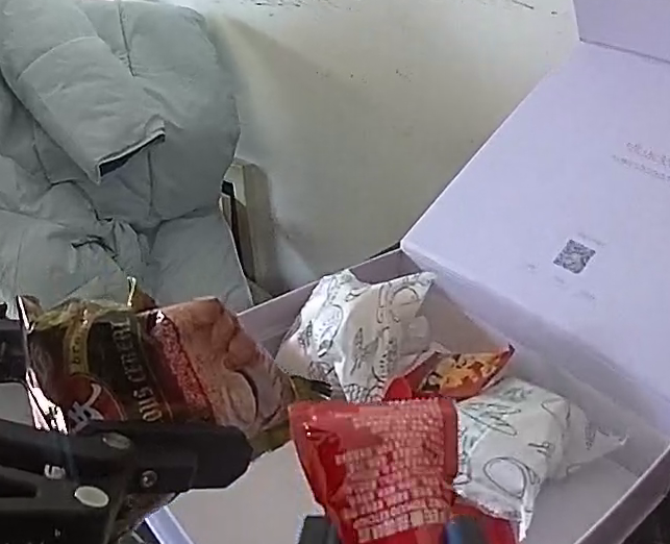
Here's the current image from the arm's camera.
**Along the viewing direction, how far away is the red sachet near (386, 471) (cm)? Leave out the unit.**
12.8

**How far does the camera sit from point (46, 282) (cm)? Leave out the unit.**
71.4

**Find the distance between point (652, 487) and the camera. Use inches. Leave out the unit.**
10.5

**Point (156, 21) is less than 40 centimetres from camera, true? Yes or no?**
No

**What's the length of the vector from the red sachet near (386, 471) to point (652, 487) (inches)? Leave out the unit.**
8.1

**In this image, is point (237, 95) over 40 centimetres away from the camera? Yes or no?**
Yes

